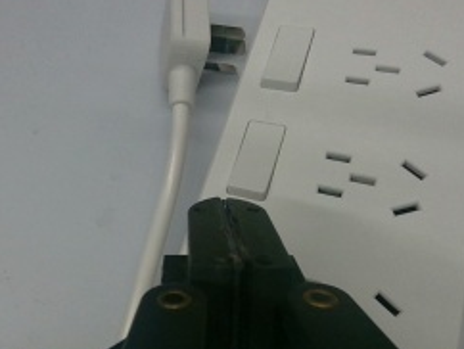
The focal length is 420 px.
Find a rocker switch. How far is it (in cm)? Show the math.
Pixel: (255, 158)
Endpoints: (237, 154), (274, 165)
Apparent size = √((274 - 237)² + (165 - 154)²) = 39 px
Physical size ≈ 1.4 cm
Distance = focal length × physical size / apparent size = 420 × 1.4 / 39 = 15.1 cm
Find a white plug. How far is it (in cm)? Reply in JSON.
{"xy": [183, 27], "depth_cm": 16.6}
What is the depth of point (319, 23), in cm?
16.2
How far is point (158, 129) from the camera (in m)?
0.191
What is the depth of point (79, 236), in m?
0.182
